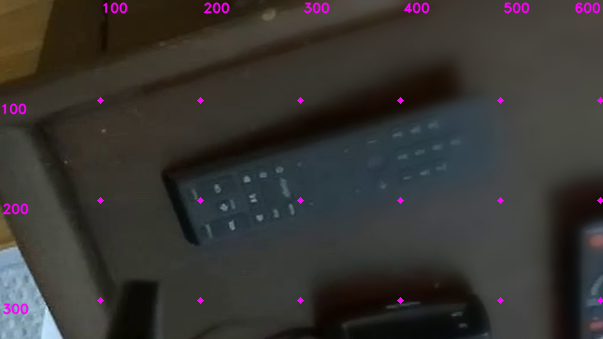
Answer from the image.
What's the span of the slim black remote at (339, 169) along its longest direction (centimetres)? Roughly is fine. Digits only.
18

